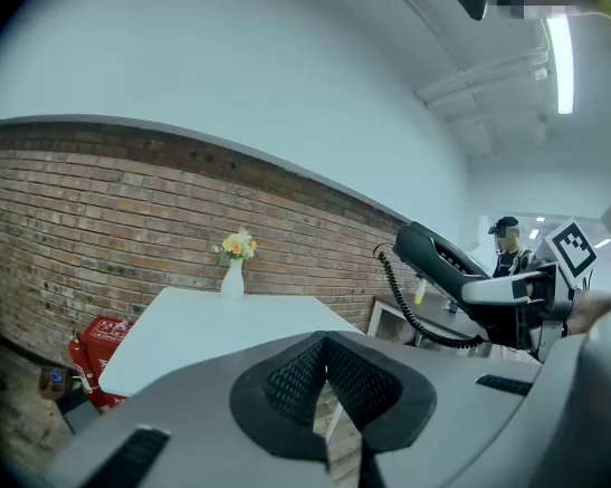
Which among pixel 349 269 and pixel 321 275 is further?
pixel 349 269

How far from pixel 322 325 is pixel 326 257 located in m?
0.454

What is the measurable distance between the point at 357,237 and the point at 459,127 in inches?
91.07

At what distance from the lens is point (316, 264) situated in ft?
3.270

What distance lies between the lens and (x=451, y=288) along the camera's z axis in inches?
6.60

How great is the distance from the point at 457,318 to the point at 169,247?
69.48 inches

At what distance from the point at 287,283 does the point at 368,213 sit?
28.87 inches

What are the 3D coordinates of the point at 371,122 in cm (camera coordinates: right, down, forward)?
(41.3, -80.8, 92.4)

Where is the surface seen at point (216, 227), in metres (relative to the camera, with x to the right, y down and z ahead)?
(-0.415, -0.079, 0.746)

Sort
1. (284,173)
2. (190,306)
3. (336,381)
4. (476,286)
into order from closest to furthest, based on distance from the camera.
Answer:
(336,381) < (476,286) < (190,306) < (284,173)

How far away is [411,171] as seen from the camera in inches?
45.30

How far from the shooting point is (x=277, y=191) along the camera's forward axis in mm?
858

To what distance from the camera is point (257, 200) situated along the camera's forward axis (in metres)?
0.818

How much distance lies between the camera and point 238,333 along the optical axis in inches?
19.54

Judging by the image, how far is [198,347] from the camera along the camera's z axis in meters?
0.379

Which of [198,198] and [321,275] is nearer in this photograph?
[198,198]

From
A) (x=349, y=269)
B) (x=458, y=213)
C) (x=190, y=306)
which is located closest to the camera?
(x=190, y=306)

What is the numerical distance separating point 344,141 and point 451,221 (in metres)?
1.766

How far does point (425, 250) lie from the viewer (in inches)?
7.89

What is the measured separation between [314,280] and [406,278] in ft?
3.407

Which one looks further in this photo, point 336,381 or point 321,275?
point 321,275

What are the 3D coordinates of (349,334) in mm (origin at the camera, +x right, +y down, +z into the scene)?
(27, 58, 96)

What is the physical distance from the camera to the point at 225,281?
2.271 ft
